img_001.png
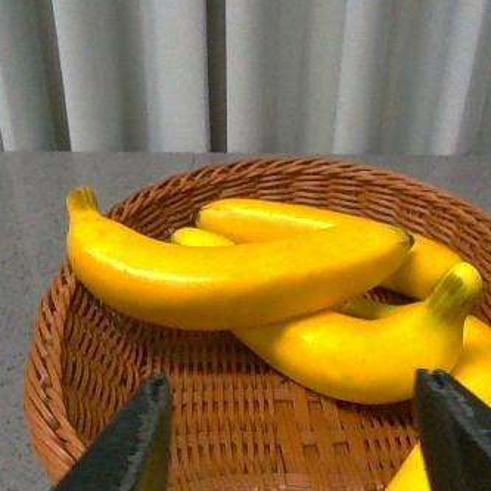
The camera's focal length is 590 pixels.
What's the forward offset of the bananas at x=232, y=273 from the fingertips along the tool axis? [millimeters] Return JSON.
{"result_mm": 167}
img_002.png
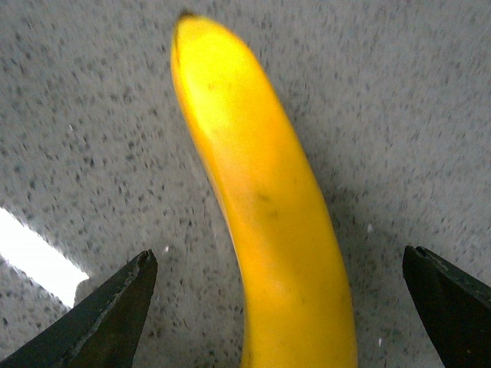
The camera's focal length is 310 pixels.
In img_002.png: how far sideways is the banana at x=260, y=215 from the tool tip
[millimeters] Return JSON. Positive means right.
{"right_mm": -3}
